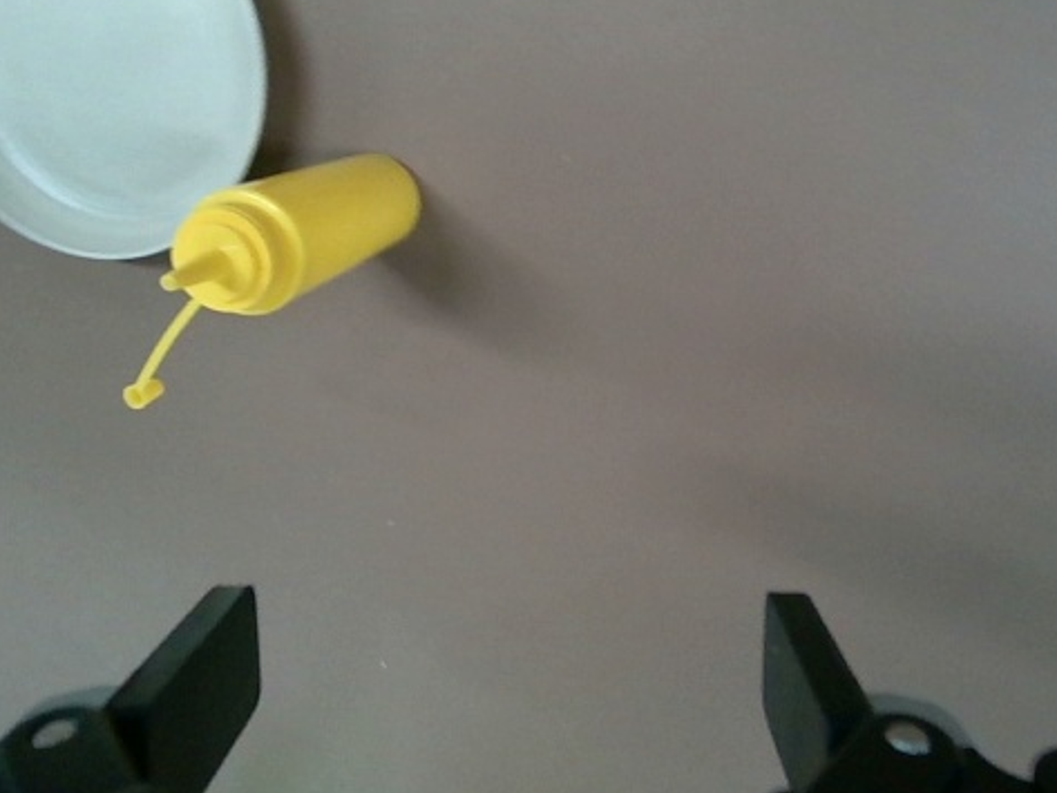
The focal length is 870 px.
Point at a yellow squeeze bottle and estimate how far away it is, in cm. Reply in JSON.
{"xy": [269, 237], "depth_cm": 30.1}
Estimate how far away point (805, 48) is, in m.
0.388
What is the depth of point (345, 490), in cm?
48.9
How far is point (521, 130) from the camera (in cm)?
41.9
